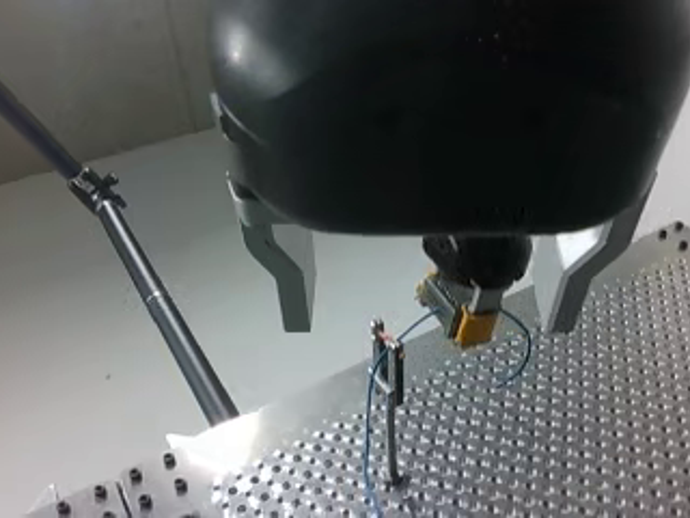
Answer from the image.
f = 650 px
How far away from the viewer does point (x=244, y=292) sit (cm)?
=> approx. 191.2 centimetres
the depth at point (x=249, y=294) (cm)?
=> approx. 190.4 centimetres
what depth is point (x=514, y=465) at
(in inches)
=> approx. 21.9 inches
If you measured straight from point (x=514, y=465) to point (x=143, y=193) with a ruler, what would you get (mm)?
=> approx. 2083 millimetres
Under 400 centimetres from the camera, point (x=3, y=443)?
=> yes
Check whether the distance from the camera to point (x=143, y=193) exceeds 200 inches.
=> no
